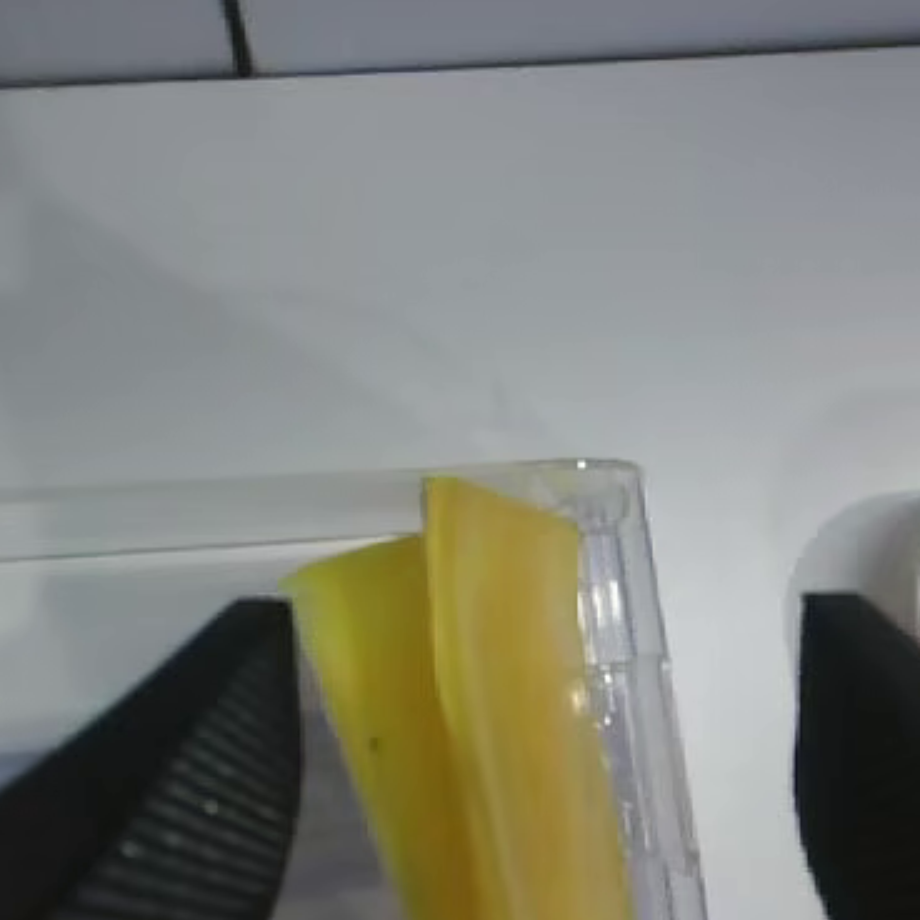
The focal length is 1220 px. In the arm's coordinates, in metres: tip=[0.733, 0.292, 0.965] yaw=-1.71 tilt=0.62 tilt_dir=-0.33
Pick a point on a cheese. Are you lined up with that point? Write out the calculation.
Cheese: at (501, 783)
Spot straight below the gripper: (488, 687)
Gap right in the picture ≈ 0.002 m
Gap up in the picture ≈ -0.015 m
Picture right, in the arm's axes = (cos(yaw), sin(yaw)) = (cos(-1.71), sin(-1.71)) = (-0.139, -0.990)
Picture up, in the arm's axes = (-sin(yaw), cos(yaw)) = (0.990, -0.139)
Move = gap right * picture right + gap up * picture up = 0.002 * (-0.139, -0.990) + (-0.015) * (0.990, -0.139) = (-0.015, 0.000) m
Goal = tip + move = (0.733, 0.292) + (-0.015, 0.000) = (0.718, 0.292) m
Distance to move = sqrt((-0.015)^2 + 0.000^2) = 0.015 m
Lined up (within 0.02 m)? 0.015 < 0.02, so yes
